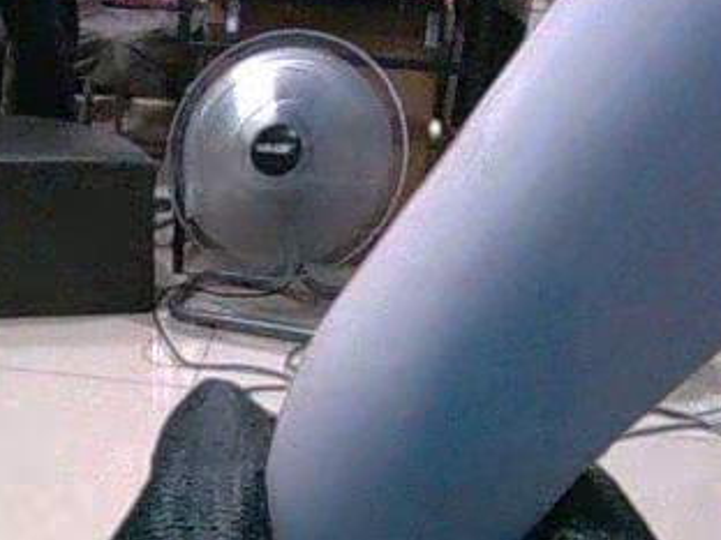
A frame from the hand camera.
> Find the distance between pixel (479, 324) and the camera.
6.5 centimetres
> Where along the depth axis is pixel (493, 257), counting from the camera?
6.5 centimetres
> Estimate the distance between the camera and pixel (567, 388).
6.4 centimetres
> Work out how far pixel (627, 326) is from the camera's viewpoint.
6.4 centimetres
> Calculate the distance from pixel (479, 324) to pixel (380, 363).
0.8 centimetres
